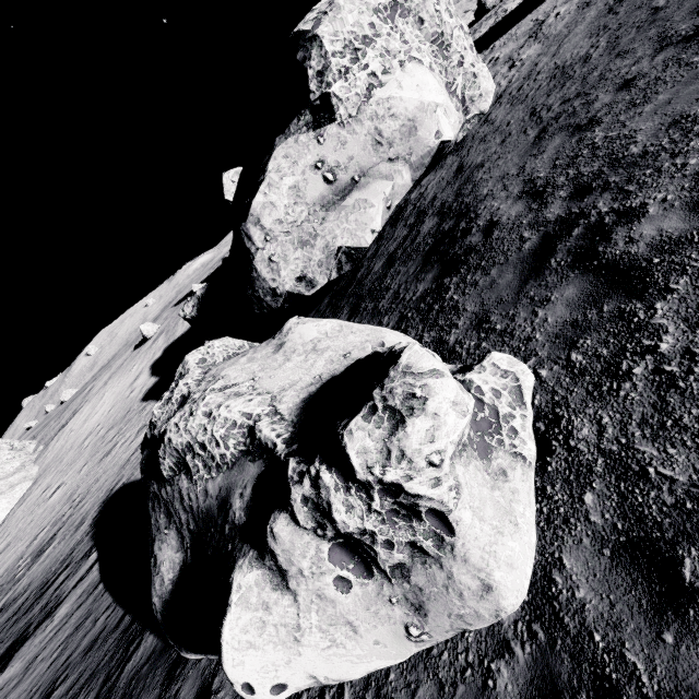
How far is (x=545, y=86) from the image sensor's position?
39.1 feet

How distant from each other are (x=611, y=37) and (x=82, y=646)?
877 inches

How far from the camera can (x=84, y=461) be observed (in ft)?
95.1

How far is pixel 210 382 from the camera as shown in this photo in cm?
513

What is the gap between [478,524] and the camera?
2.27 metres

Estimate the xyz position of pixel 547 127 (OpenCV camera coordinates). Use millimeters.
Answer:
(5220, -5853, 9203)

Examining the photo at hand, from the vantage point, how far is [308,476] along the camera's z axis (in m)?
2.57

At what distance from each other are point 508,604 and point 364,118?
1457 cm

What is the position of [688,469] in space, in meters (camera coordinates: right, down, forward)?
(2.29, 0.81, 2.36)

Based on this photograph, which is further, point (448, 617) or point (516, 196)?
point (516, 196)

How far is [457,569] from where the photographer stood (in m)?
2.28

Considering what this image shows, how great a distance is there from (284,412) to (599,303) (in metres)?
3.75

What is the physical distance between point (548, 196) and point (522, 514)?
644 centimetres

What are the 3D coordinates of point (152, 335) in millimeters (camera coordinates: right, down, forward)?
(-23796, -1648, 42188)

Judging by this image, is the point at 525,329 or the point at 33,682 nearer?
the point at 525,329

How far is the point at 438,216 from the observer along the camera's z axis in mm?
11109

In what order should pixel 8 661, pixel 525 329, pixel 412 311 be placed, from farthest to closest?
pixel 8 661 > pixel 412 311 > pixel 525 329

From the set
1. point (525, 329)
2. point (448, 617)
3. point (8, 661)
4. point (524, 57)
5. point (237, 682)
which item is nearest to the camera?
point (448, 617)

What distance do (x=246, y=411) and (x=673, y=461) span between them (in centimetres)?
374

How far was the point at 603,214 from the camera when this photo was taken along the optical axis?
16.5 ft

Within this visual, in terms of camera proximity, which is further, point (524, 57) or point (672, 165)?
point (524, 57)

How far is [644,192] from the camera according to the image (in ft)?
15.3

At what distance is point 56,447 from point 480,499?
158ft
